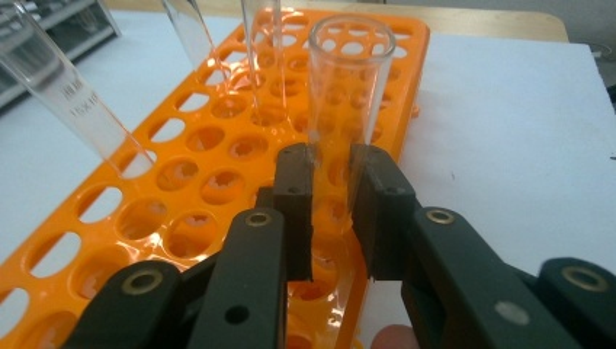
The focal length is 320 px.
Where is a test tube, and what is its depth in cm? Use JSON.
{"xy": [32, 58], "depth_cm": 8.8}
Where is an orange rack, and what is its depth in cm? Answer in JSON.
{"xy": [157, 215], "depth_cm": 12.3}
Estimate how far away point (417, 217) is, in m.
0.076
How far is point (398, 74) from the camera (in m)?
0.163
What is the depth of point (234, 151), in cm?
14.1
